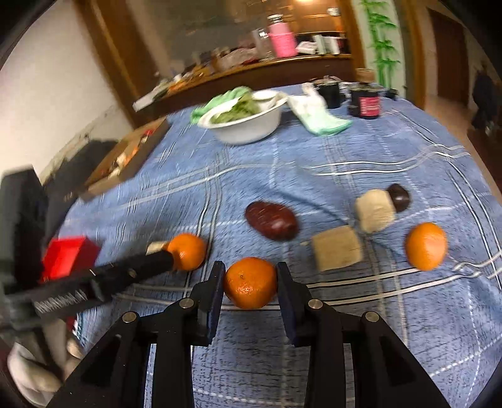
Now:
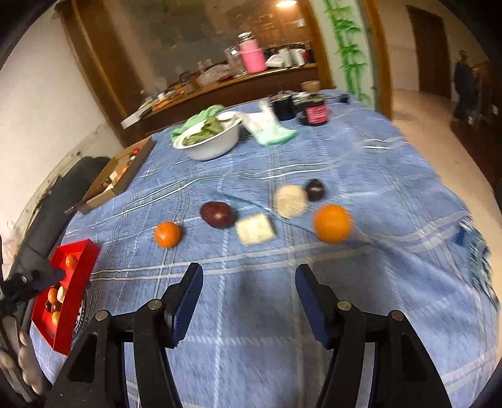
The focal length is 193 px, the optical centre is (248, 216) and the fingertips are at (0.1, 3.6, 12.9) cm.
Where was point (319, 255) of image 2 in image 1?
[412, 287]
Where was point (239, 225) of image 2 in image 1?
[315, 241]
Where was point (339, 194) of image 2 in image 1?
[424, 208]
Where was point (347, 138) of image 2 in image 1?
[411, 138]
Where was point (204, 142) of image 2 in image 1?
[238, 123]
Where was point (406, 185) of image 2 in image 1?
[479, 204]
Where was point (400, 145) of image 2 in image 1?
[462, 156]
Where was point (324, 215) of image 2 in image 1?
[421, 235]
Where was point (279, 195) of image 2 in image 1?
[368, 204]
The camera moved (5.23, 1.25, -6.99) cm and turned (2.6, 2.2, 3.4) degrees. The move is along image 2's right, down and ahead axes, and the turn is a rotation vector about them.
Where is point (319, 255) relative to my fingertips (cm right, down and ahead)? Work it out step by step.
Match in image 1: (412, 287)
Lens distortion: too large to triangulate
Estimated depth: about 16.9 cm
Right of the camera: about 6.7 cm
Down from the camera: about 3.6 cm
From the fingertips = (right, down, depth) - fingertips = (6.7, 3.6, 16.9) - (0.1, 3.6, 12.9) = (6.6, 0.0, 4.0) cm
Between the fingers? no
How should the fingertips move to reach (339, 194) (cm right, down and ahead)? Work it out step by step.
Match in image 1: (424, 208)
Lens distortion: too large to triangulate
Estimated depth: about 19.7 cm
Right of the camera: about 10.1 cm
Down from the camera: about -2.5 cm
From the fingertips = (right, down, depth) - fingertips = (10.1, -2.5, 19.7) - (0.1, 3.6, 12.9) = (10.0, -6.1, 6.8) cm
Between the fingers? no
